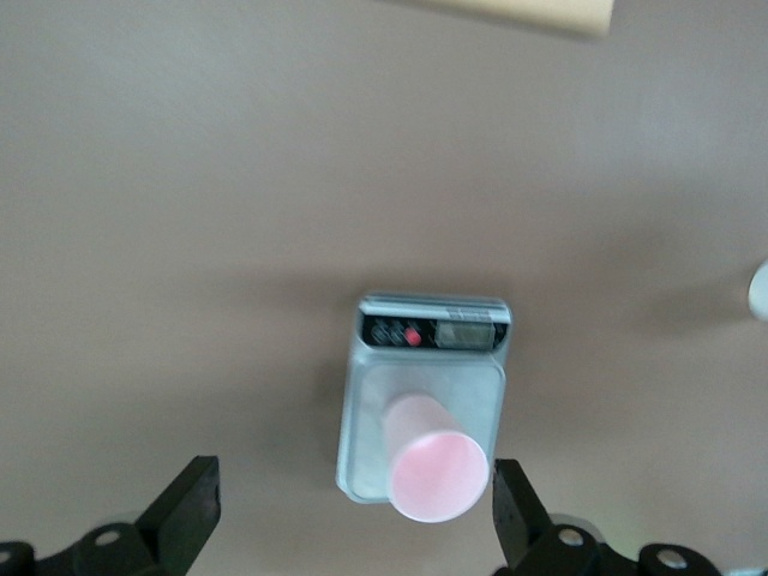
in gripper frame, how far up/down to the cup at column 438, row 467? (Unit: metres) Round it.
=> 0.08 metres down
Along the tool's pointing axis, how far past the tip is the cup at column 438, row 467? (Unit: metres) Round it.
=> 0.17 metres
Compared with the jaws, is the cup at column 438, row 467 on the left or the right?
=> right
